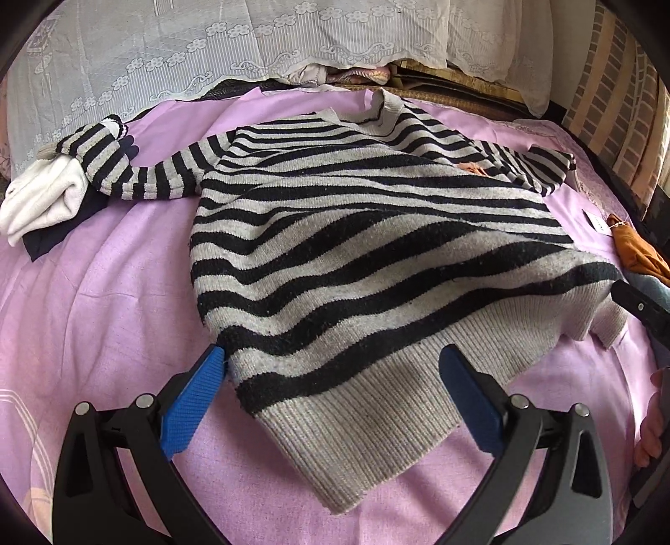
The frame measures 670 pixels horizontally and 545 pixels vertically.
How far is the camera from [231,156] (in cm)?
26.7

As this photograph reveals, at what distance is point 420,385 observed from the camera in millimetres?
114

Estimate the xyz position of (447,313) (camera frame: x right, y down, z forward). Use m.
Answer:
(0.069, 0.022, 0.142)

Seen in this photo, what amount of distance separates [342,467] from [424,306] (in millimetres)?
99

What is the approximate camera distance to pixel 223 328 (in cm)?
12.0

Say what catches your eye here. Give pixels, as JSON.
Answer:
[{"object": "orange garment", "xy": [637, 247]}, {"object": "folded white garment", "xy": [42, 201]}]

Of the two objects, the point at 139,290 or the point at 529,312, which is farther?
the point at 139,290

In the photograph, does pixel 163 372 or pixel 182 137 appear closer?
pixel 163 372

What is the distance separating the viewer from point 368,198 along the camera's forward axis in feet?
0.708

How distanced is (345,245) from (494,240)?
9.2 cm

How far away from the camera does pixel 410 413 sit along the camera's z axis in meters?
0.105

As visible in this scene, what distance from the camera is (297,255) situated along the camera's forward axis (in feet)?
0.569

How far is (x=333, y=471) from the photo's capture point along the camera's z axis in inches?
3.37

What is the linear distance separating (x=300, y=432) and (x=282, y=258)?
4.50 inches

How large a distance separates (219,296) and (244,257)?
0.051 m

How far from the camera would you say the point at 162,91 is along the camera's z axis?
16.71 inches

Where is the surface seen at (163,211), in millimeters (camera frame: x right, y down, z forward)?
(-169, -65, 211)

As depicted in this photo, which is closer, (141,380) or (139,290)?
(141,380)
